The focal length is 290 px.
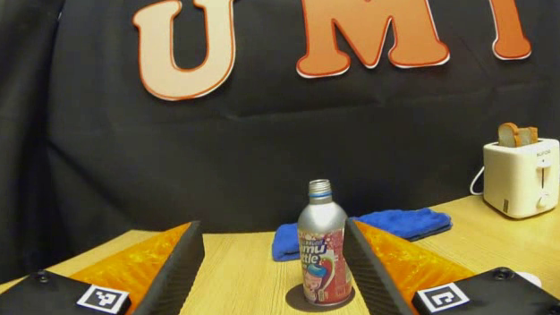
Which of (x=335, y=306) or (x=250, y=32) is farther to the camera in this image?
(x=250, y=32)

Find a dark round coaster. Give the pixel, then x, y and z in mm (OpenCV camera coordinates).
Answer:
(301, 300), at (31, 223, 345)

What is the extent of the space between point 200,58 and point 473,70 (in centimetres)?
62.5

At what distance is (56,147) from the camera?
630mm

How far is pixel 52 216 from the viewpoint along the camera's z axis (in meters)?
0.61

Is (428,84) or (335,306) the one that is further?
(428,84)

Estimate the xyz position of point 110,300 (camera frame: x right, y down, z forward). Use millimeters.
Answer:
(-51, 55, 69)

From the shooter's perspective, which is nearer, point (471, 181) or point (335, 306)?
point (335, 306)

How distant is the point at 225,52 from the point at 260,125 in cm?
19.9

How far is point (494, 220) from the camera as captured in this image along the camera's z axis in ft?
1.41

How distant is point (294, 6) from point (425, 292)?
619mm

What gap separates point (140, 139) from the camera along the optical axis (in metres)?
0.63

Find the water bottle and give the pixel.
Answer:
(323,243)

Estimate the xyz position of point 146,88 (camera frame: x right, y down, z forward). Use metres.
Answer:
(-0.322, -0.179, 0.615)

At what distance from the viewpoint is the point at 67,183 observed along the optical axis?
0.65 meters

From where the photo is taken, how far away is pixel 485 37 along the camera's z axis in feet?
1.58

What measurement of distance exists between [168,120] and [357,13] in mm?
499

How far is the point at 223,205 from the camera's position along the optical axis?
0.65 metres

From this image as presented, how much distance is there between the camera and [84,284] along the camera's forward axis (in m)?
0.07
